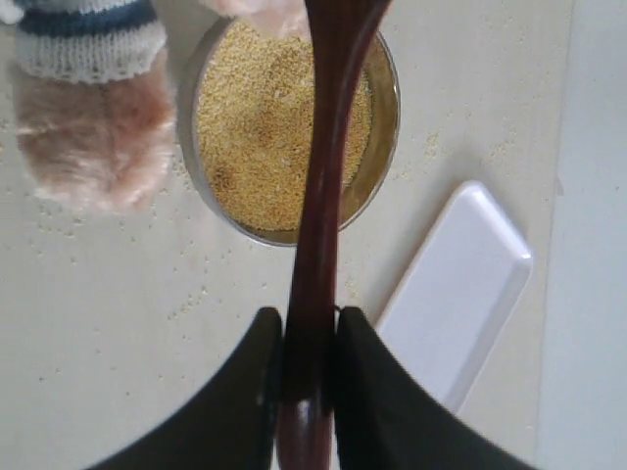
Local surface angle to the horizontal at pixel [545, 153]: 0 degrees
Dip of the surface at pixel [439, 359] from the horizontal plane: 1 degree
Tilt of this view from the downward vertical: 41 degrees
